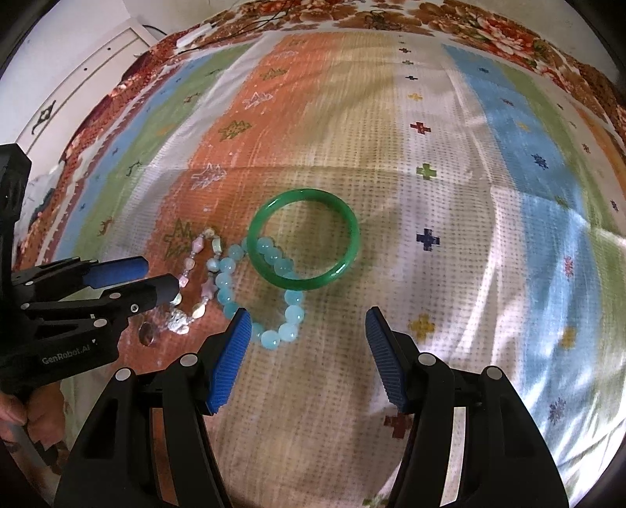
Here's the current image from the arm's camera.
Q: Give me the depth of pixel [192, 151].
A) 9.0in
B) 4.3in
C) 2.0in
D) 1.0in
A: A
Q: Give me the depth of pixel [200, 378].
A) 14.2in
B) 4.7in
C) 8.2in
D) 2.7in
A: D
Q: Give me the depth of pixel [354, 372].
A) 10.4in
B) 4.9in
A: B
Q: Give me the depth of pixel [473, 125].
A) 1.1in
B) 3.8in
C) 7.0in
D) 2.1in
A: C
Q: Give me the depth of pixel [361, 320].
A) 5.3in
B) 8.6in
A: A
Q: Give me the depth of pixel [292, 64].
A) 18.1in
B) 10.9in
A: B
